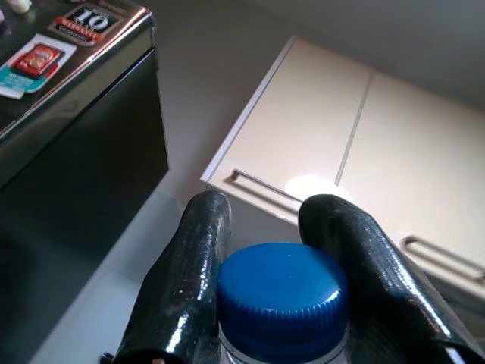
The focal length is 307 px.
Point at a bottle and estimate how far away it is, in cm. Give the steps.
Position in the image: (282, 299)
Opposite edges: (218, 303), (347, 303)
Size in pixels = 347 - 218 = 129 px
Actual size: about 2.6 cm
Depth = focal length * actual size / size in pixels = 307 * 2.6 / 129 = 6.2 cm
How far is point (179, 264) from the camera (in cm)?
6.2
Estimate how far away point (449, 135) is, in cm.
88.4
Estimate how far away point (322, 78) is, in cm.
93.9
